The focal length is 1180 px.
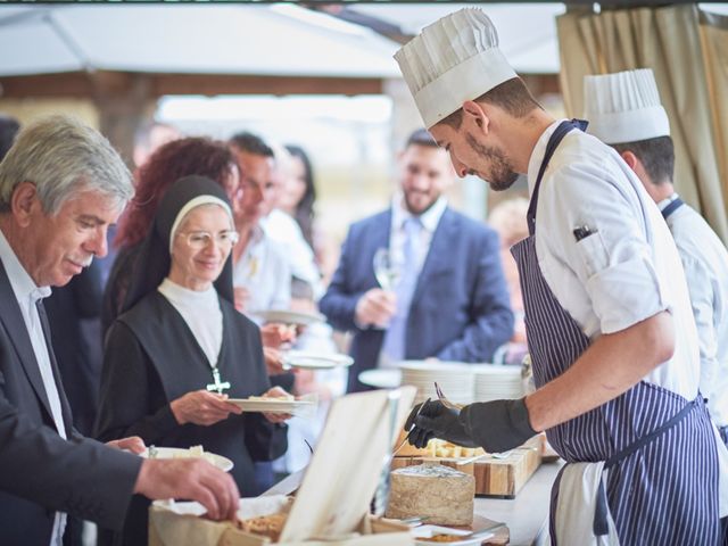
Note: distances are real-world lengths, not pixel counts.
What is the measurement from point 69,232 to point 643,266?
1.07 meters

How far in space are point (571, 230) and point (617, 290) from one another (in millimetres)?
148

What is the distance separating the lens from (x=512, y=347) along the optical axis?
16.8 feet

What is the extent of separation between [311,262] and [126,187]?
3734mm

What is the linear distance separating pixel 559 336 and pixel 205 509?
74 cm

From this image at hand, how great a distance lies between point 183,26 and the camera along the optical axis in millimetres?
6535

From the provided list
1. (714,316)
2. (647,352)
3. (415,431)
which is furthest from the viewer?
(714,316)

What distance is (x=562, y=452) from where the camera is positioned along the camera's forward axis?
2.34 meters

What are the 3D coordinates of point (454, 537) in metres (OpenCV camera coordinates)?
(0.17, 0.49, 2.18)

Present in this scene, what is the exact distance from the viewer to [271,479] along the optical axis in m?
3.54

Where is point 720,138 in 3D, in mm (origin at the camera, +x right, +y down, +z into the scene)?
(1098, -415, 3646)

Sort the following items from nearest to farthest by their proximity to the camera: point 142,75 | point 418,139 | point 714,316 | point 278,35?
point 714,316 → point 418,139 → point 278,35 → point 142,75

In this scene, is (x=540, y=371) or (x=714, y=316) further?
(x=714, y=316)

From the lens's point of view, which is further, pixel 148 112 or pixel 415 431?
pixel 148 112

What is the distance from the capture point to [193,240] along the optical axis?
3.23m

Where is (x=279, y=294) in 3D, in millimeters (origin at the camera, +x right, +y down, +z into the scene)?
(-347, 86, 4848)

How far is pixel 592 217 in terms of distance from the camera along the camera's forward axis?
2088 millimetres

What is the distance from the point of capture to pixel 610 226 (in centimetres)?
207

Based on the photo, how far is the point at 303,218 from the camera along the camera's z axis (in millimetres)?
6895

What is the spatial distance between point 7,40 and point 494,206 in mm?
3349

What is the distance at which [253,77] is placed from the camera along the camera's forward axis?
8.42 meters

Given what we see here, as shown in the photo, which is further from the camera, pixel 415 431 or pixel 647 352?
pixel 415 431

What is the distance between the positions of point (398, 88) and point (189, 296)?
15.8 feet
